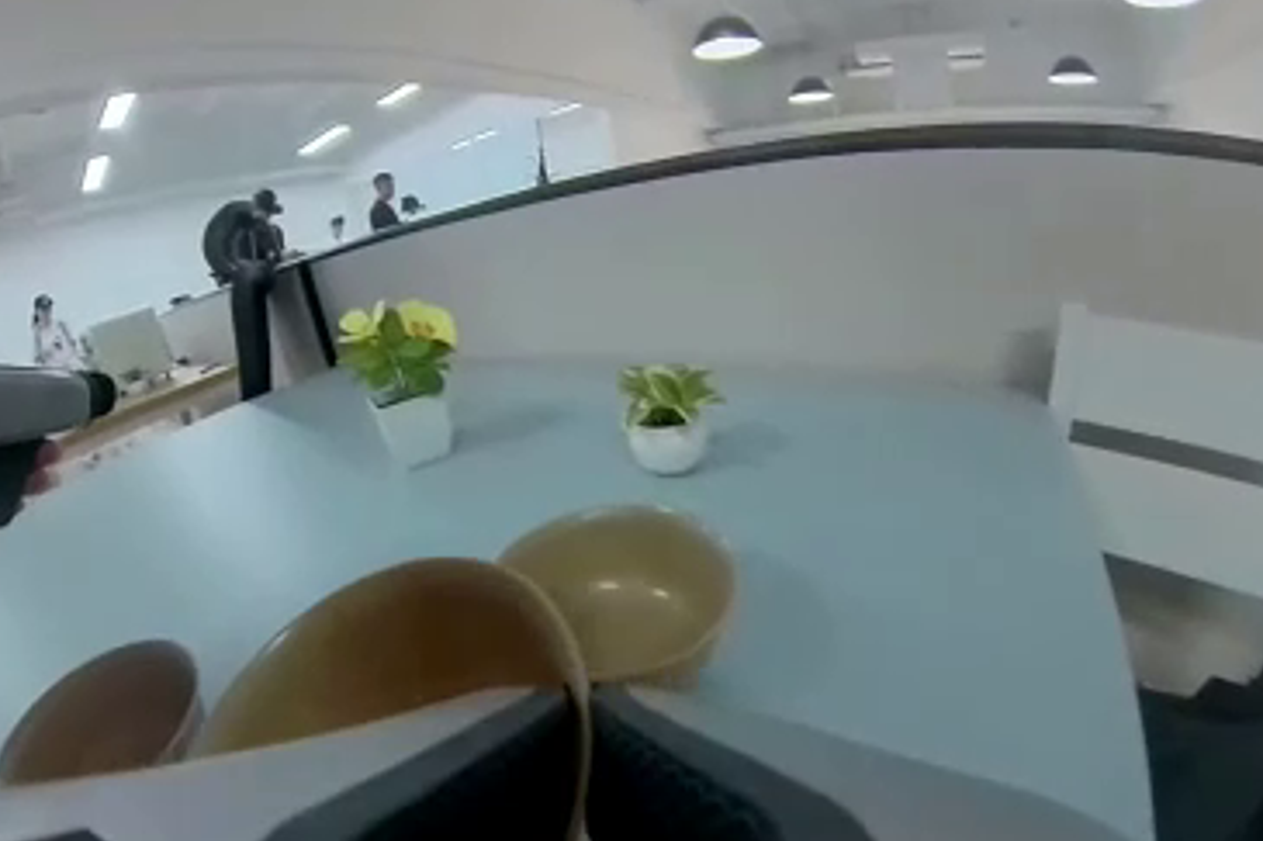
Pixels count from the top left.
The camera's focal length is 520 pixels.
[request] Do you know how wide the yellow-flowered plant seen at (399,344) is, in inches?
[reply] Roughly 3.9in
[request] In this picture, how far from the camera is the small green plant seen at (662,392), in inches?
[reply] Roughly 14.8in
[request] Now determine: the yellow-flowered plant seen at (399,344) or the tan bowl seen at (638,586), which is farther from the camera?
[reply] The yellow-flowered plant
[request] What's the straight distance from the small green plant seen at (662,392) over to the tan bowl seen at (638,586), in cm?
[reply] Roughly 15.9cm
